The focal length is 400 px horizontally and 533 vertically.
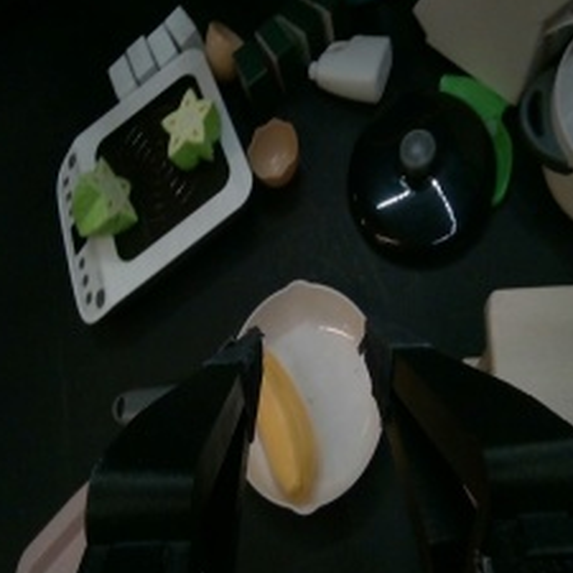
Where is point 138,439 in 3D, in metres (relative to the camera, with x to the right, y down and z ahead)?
(-0.029, 0.023, 0.080)

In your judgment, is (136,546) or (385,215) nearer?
(136,546)

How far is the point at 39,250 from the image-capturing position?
433 mm

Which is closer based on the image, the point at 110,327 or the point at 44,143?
the point at 110,327

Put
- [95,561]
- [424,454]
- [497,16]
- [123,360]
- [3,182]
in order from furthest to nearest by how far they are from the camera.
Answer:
[3,182], [123,360], [497,16], [424,454], [95,561]

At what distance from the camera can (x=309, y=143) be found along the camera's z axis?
14.86 inches

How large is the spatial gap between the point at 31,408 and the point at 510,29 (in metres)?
0.473

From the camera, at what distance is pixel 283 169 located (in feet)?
1.151

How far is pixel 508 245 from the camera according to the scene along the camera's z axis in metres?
0.302

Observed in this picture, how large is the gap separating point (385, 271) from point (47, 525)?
316mm

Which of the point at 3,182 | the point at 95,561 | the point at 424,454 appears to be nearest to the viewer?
the point at 95,561

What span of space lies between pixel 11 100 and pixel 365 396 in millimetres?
539

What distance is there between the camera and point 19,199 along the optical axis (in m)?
0.467

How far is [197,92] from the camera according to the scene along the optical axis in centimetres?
38.3

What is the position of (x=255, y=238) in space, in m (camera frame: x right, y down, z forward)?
(-0.028, -0.033, 0.364)

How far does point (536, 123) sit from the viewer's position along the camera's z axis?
0.287 m

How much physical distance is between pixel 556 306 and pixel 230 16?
1.344 ft

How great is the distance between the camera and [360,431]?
284 mm

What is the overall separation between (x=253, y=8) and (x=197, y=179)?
0.196m

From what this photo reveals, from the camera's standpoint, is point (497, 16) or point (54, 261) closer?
point (497, 16)

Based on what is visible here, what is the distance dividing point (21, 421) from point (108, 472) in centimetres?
37.7

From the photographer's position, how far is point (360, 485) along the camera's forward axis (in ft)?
0.920

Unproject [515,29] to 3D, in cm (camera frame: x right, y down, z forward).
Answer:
(16.9, -14.3, 29.1)
